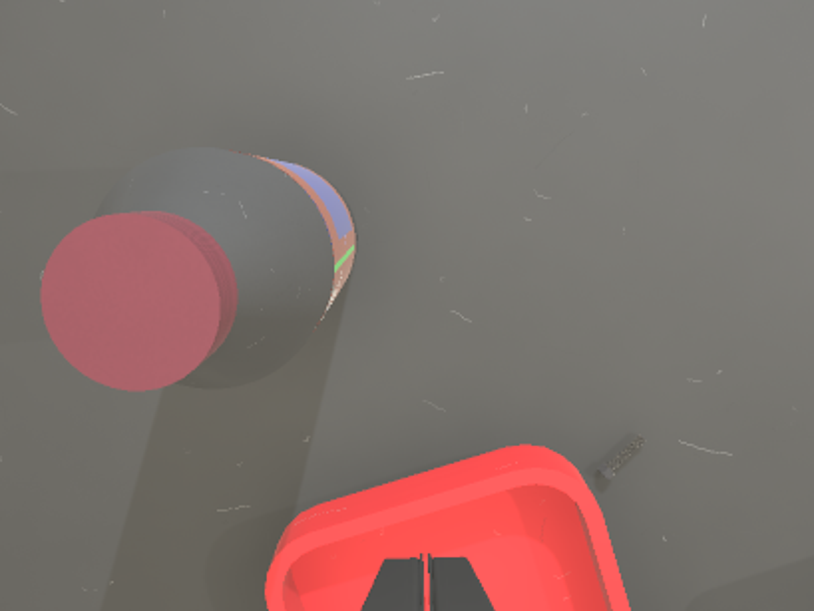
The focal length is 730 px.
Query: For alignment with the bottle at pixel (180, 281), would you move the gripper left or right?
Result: Left
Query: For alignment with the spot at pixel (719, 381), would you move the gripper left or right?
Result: Right
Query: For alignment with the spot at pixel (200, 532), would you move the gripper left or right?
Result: Left
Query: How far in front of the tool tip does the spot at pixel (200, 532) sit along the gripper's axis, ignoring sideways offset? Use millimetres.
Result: About 150 millimetres
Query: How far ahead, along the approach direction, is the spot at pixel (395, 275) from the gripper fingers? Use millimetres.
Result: About 150 millimetres
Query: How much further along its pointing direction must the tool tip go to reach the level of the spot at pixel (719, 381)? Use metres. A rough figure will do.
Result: About 0.15 metres
